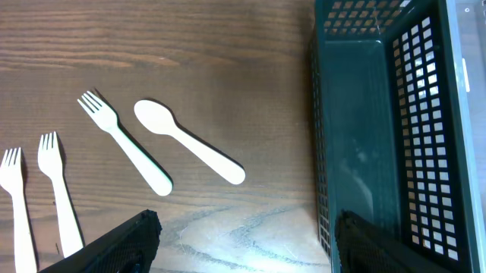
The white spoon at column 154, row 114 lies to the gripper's left.
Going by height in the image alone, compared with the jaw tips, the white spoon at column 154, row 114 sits higher.
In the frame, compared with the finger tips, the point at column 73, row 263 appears lower.
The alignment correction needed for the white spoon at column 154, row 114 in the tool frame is 11.3 cm to the left and 3.9 cm down.
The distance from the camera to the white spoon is 30.9 cm.
